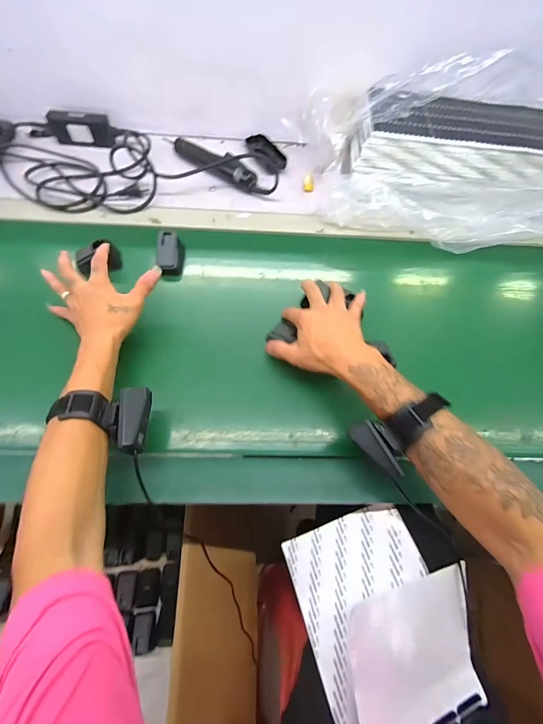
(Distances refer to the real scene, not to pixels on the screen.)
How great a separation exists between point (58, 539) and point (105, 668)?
94mm

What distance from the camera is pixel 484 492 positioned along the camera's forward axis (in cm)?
27.6

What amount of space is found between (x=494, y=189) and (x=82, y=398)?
0.741 metres

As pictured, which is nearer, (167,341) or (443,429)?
(443,429)

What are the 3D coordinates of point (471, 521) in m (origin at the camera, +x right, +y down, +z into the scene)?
(0.190, 0.152, 0.290)

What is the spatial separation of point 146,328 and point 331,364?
14.25 inches

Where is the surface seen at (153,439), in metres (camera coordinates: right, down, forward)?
(-0.157, 0.103, 0.406)

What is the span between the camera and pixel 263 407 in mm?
707

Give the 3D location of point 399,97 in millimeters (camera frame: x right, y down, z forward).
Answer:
(221, -456, 526)

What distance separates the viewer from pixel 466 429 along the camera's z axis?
0.995 ft

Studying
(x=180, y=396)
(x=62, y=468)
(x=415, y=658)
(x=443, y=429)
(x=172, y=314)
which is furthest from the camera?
(x=180, y=396)

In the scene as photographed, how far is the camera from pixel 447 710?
1.139 feet

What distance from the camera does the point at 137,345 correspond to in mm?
560

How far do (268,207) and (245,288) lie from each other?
16.1 centimetres

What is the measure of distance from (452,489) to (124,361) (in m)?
0.527

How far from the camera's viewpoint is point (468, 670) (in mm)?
368

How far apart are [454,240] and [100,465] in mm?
660

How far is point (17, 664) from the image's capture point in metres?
0.191

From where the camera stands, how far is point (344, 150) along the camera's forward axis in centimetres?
59.2

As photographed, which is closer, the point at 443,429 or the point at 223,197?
the point at 443,429

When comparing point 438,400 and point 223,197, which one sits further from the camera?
point 223,197

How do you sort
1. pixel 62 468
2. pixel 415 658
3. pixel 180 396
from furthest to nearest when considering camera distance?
pixel 180 396 → pixel 415 658 → pixel 62 468

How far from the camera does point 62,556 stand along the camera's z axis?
236mm
